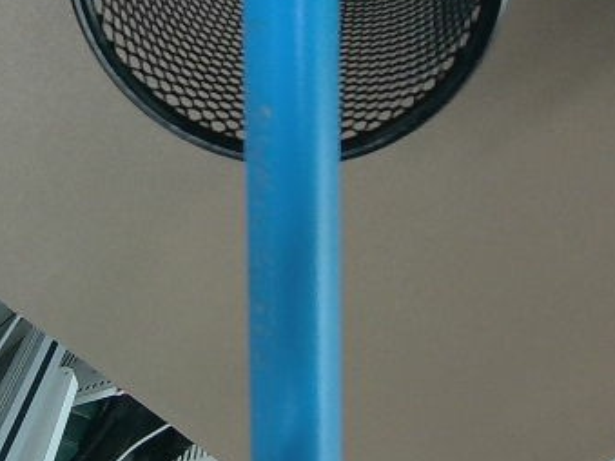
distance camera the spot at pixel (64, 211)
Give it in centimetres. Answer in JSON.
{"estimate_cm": 34.3}
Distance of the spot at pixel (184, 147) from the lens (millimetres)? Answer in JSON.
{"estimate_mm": 319}
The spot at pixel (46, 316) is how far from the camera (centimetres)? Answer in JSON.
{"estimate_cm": 37.9}
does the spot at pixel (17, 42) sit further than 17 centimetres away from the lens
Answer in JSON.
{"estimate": true}
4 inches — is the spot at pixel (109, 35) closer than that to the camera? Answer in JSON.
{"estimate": false}
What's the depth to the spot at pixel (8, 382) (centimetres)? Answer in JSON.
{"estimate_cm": 116.5}
